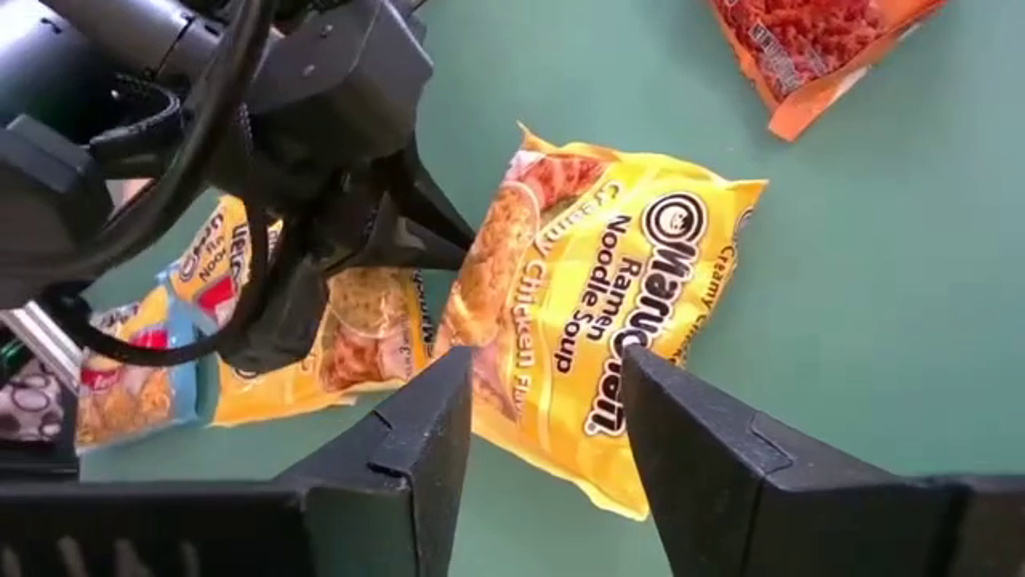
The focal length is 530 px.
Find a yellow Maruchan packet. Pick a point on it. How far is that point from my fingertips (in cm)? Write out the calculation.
Where the fingertips would meet: pixel (559, 375), depth: about 10.9 cm
Yellow Maruchan packet: pixel (599, 265), depth: about 20.7 cm
Forward = object depth - fingertip depth = 20.7 - 10.9 = 9.8 cm
Right of the fingertips: about 2.5 cm
Down from the fingertips: about -2.7 cm
Straight-line distance = sqrt(forward^2 + right^2 + down^2) = sqrt(9.8^2 + 2.5^2 + (-2.7)^2) = 10.5 cm
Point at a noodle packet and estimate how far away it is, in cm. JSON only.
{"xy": [809, 42], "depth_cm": 20.3}
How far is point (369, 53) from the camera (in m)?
0.166
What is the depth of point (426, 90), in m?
0.346
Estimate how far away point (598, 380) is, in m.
0.195
